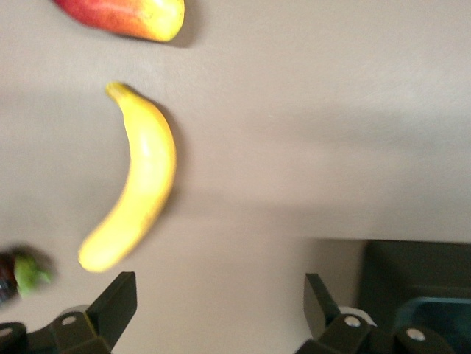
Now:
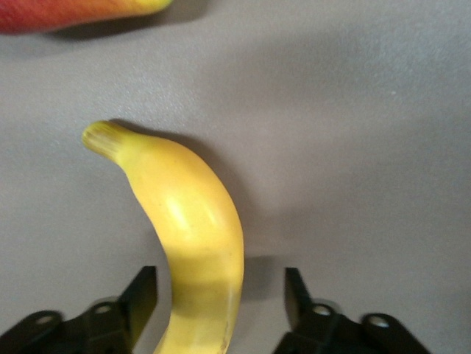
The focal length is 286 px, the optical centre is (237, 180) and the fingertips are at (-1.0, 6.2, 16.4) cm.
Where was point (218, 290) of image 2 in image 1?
[153, 188]
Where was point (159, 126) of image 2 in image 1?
[148, 95]
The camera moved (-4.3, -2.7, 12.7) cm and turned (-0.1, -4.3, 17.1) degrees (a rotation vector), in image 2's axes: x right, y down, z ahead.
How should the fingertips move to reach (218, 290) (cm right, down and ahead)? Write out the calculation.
In image 1: (153, 188)
Lens distortion: small
Corrected for the turn = (153, 188) rotated by (0.1, 4.3, -17.1) degrees = (181, 208)
Disparity in y = 208 - 290 = -82 px
Pixels from centre = 208 - 180 = 28 px
Depth = (focal length × move down - pixels from centre × move ahead) / disparity = (286 × (-2.7) - 28 × 12.7) / (-82) = (-772.2 - 355.6) / (-82) = -1127.8 / (-82) = 13.8 cm
Right of the camera = (x - centre x) × depth / focal length = (218 - 237) × 13.8 / 286 = -0.9 cm
Down from the camera = (y - centre y) × depth / focal length = (290 - 180) × 13.8 / 286 = 5.3 cm
Offset = (right, down, depth) - fingertips = (-0.9, 5.3, 13.8) - (-1.0, 6.2, 16.4) = (0.1, -0.9, -2.6) cm
Between the fingers? maybe
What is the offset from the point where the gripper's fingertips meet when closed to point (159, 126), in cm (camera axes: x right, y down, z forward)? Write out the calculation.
In image 1: (148, 95)
Lens distortion: small
Corrected for the turn = (148, 95) rotated by (0.1, 4.3, -17.1) degrees = (150, 123)
Disparity in x = 150 - 159 = -9 px, too small to triangulate
Depth ≈ 14.9 cm
Right of the camera = (x - centre x) × depth / focal length = (159 - 237) × 14.9 / 286 = -4.1 cm
Down from the camera = (y - centre y) × depth / focal length = (126 - 180) × 14.9 / 286 = -2.8 cm
Offset = (right, down, depth) - fingertips = (-4.1, -2.8, 14.9) - (-1.0, 6.2, 16.4) = (-3.1, -9.0, -1.5) cm
Between the fingers? no
